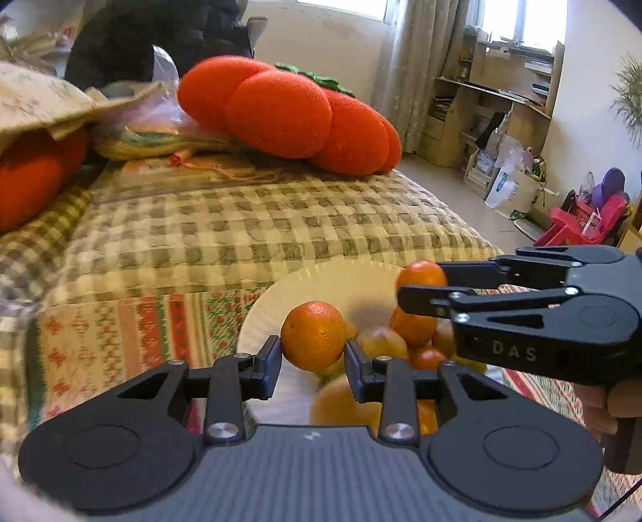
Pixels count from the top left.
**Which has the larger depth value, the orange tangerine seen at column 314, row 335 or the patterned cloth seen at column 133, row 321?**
The patterned cloth, I'd say.

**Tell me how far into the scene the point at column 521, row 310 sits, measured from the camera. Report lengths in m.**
Close to 0.110 metres.

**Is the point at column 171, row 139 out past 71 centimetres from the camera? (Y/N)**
N

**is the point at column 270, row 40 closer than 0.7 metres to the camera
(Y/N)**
N

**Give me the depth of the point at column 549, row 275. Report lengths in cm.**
Estimated at 14.9 centimetres.

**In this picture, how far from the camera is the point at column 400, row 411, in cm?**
6.8 centimetres from the camera.

